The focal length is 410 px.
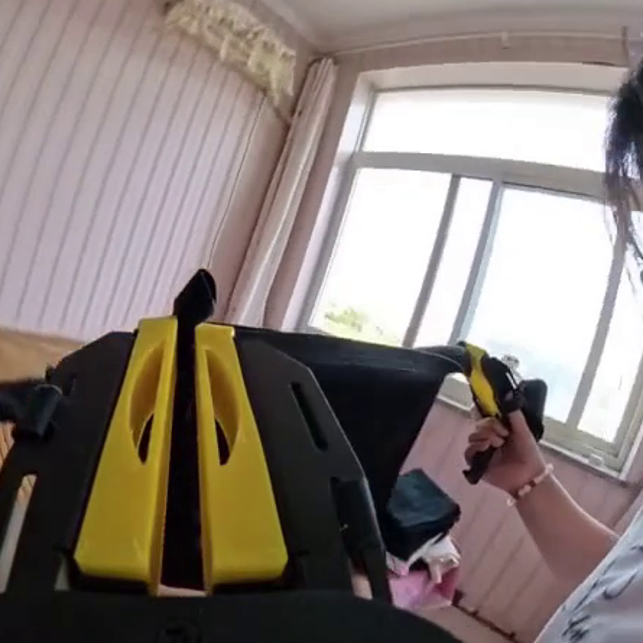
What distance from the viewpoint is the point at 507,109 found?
2.52m

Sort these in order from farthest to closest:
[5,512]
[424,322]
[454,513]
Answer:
[424,322], [454,513], [5,512]

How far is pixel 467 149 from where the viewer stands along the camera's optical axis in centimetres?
267.8

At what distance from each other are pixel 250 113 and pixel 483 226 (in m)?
1.78

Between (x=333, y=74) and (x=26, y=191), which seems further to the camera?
(x=333, y=74)

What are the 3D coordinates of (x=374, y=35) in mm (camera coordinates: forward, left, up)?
(2753, -557, 2172)

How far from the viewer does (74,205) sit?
1937mm

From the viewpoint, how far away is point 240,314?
112.38 inches

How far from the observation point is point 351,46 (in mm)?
2920

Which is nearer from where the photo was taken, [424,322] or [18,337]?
[18,337]

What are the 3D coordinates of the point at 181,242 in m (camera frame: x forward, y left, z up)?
(2.618, 0.938, 0.550)

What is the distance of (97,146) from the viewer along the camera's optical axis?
1929 mm

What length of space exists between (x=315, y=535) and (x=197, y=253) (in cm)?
287.0

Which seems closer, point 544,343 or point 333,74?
point 544,343

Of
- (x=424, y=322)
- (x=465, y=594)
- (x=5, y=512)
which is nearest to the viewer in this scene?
(x=5, y=512)

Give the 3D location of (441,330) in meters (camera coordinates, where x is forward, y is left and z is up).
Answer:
(2.592, -0.766, -0.054)

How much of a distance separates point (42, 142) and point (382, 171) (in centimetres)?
236.9

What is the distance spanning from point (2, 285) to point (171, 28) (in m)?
1.90

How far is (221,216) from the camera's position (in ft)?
9.28

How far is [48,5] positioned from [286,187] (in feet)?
6.67

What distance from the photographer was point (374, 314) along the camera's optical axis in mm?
2882

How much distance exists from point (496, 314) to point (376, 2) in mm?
2237

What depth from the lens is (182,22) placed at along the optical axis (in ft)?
6.47
